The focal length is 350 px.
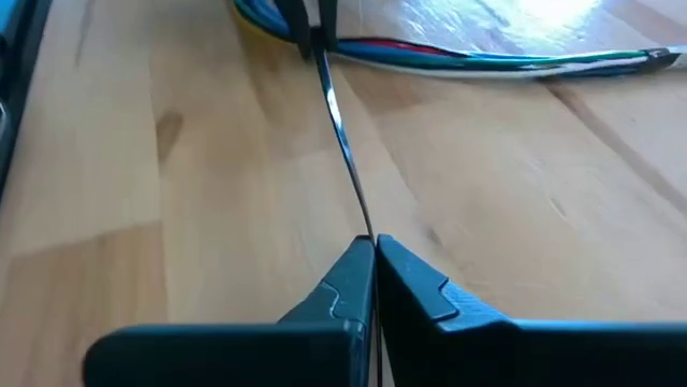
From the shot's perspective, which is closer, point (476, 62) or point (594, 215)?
point (594, 215)

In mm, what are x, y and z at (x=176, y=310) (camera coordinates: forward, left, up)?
(103, 50, -34)

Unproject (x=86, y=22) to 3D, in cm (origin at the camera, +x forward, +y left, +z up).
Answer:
(19.4, 14.5, 9.7)

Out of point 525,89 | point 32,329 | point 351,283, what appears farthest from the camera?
point 525,89

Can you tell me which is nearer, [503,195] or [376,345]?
[376,345]

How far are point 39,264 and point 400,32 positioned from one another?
0.628 ft

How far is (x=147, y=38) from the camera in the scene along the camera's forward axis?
0.19 m

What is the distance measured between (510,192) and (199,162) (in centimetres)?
12.0

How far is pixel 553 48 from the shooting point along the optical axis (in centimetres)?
18.9

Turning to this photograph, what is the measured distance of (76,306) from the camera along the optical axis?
102 millimetres

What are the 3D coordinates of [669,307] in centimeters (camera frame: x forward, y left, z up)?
(10.7, -10.1, -3.5)

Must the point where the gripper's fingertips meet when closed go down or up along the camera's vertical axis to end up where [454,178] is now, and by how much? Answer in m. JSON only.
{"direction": "up", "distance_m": 0.025}

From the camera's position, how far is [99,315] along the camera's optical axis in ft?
0.33

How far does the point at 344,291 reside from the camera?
6.8 cm

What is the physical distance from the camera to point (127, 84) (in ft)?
0.53

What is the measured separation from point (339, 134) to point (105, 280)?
9.7 centimetres

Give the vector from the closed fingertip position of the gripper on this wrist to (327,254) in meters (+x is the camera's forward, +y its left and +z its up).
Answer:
(0.005, 0.016, -0.001)

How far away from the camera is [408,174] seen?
5.30 inches

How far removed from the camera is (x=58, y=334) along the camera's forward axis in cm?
9.8

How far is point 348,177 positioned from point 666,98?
16.1 centimetres

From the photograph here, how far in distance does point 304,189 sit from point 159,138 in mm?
66

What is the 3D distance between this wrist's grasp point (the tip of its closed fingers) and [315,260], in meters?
0.02

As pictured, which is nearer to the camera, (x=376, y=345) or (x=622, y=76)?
(x=376, y=345)

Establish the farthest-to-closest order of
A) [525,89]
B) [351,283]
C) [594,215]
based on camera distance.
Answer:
[525,89]
[594,215]
[351,283]

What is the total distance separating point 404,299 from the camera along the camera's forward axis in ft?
0.24

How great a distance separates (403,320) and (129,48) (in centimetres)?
19.2

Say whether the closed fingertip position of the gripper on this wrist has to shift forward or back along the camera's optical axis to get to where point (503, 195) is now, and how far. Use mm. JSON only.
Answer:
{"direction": "forward", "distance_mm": 21}
